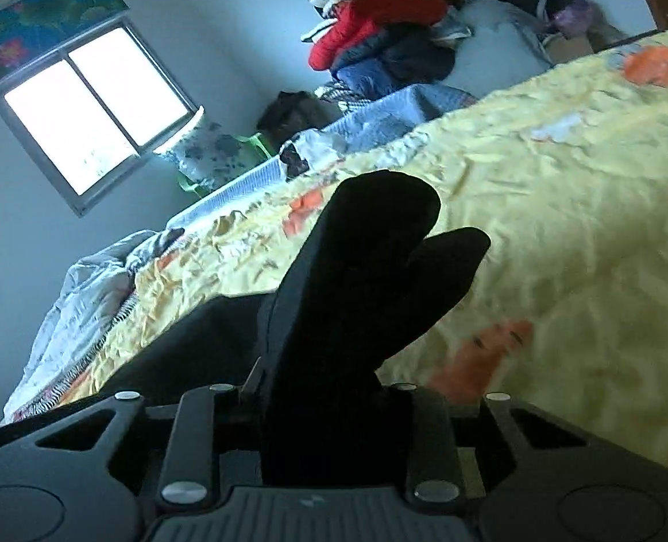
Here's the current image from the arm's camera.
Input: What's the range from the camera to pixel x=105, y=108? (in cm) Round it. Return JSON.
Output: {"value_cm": 218}
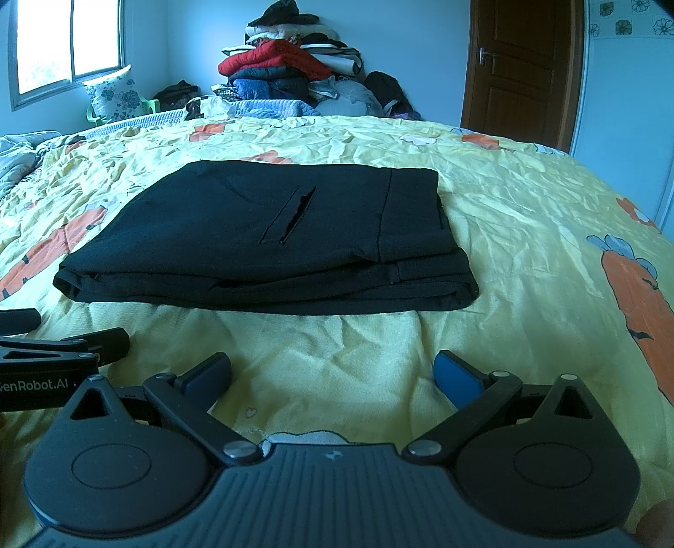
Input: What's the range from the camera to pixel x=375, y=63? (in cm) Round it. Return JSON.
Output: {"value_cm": 187}
